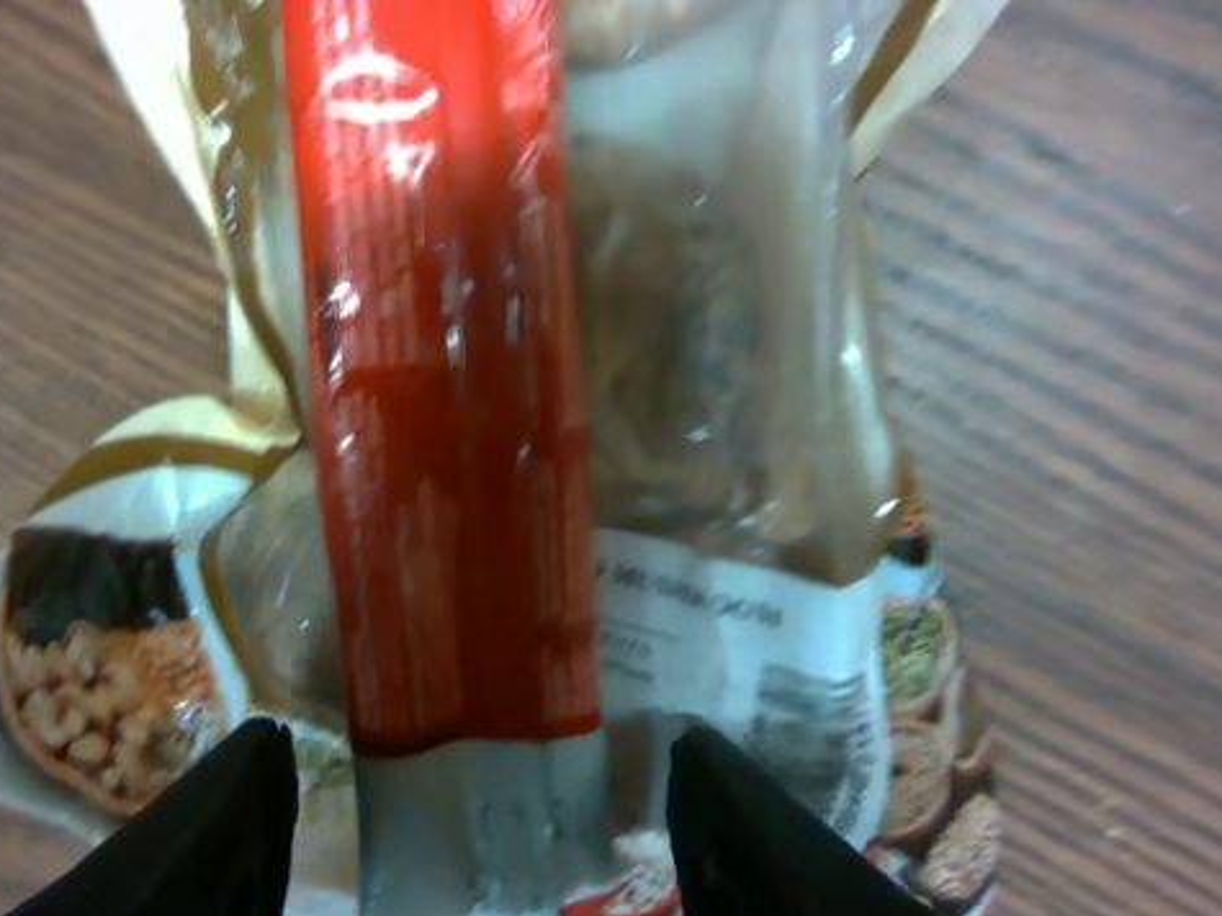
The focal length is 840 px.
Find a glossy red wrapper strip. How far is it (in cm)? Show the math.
Pixel: (425, 78)
Edge pixels: (315, 380), (576, 360)
Apparent span = √((576 - 315)² + (380 - 360)²) = 262 px
Real span ≈ 2.7 cm
Distance from the camera = focal length · real span / apparent span = 840 · 2.7 / 262 = 8.7 cm
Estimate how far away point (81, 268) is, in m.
0.141
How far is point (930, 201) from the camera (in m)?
0.114
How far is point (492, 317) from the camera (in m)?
0.086
